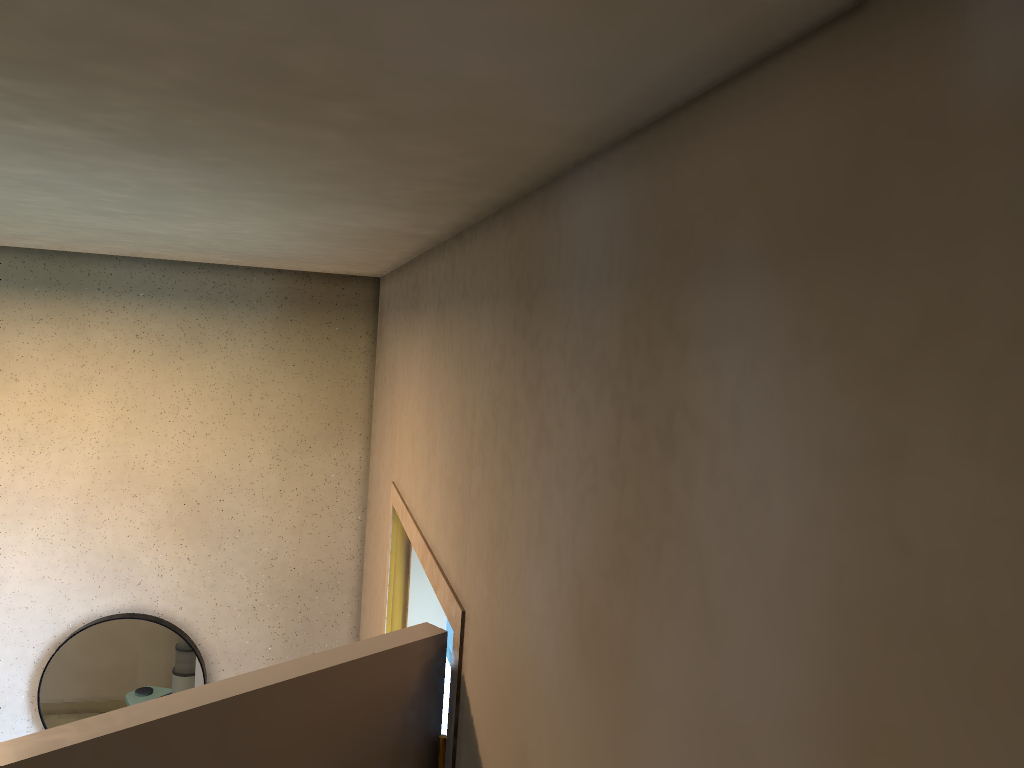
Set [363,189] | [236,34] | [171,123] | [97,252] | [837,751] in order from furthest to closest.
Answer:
[97,252]
[363,189]
[171,123]
[236,34]
[837,751]

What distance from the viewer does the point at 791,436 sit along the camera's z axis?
1.220 feet

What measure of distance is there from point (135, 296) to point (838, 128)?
2327mm

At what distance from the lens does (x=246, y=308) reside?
2402mm

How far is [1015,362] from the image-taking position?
25.7cm

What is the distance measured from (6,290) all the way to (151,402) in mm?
484

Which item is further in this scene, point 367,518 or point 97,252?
point 367,518

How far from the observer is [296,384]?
2454mm

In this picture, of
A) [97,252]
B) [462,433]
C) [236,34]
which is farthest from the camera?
[97,252]

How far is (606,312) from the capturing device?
23.95 inches

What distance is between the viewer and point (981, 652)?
26.4 centimetres

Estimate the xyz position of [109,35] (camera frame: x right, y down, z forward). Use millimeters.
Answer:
(-221, -192, 445)

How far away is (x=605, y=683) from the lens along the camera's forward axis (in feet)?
1.88

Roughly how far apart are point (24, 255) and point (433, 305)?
4.852 ft

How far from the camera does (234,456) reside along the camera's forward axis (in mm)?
2426

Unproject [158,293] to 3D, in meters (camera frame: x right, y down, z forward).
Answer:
(-1.022, -0.262, 2.339)

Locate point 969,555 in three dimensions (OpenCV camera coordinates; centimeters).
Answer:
(15.3, 5.7, 27.1)

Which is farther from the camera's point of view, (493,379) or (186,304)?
(186,304)

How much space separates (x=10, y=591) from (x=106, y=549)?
0.27 meters

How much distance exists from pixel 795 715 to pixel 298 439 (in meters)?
2.25

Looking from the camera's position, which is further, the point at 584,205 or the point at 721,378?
the point at 584,205

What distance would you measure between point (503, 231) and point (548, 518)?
375mm

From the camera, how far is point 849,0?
338 millimetres
